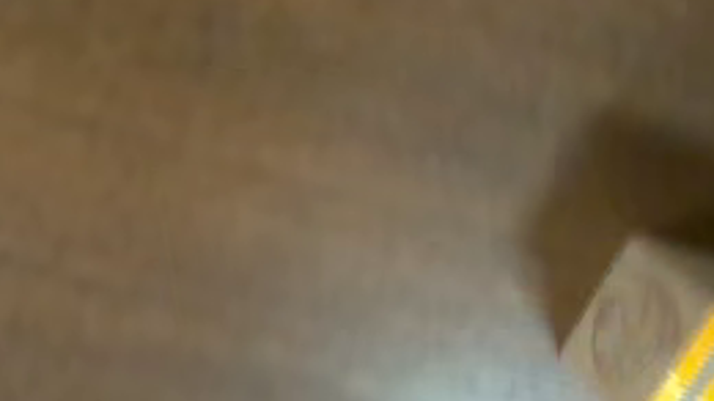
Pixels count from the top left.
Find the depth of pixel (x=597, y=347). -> 0.184 meters or so.
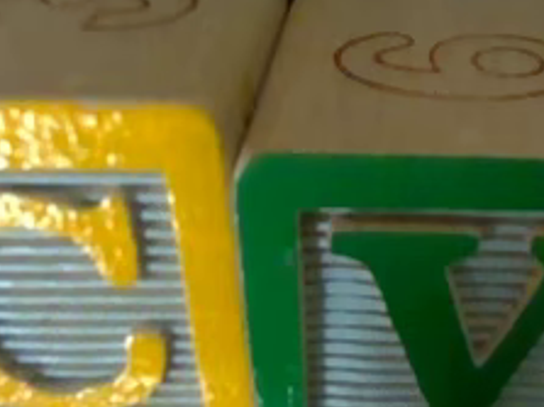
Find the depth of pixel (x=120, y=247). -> 0.052 meters or so.
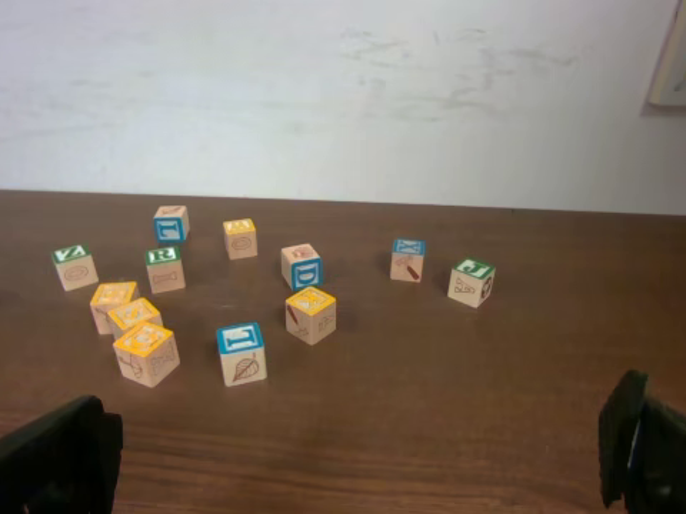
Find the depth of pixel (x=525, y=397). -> 0.329 meters or so.
